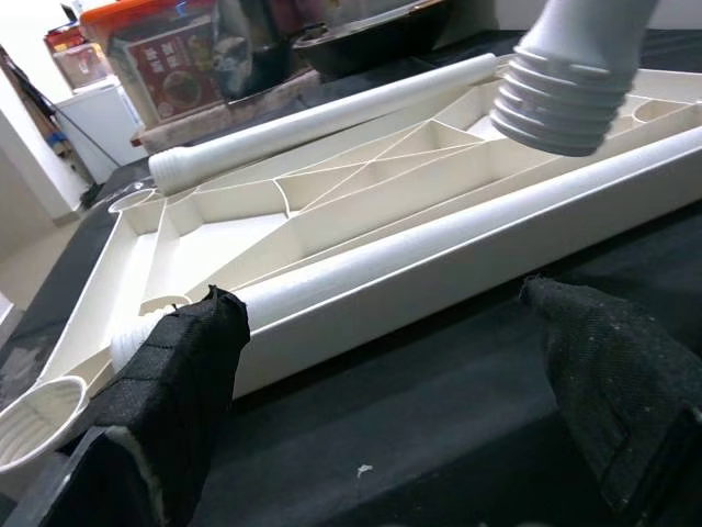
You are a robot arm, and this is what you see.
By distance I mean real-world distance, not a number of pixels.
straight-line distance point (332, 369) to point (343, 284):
52 mm
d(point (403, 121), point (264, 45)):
780 mm
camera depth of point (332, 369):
228 mm
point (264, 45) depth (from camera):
1110 mm
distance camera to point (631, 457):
68 mm
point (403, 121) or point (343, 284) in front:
point (343, 284)
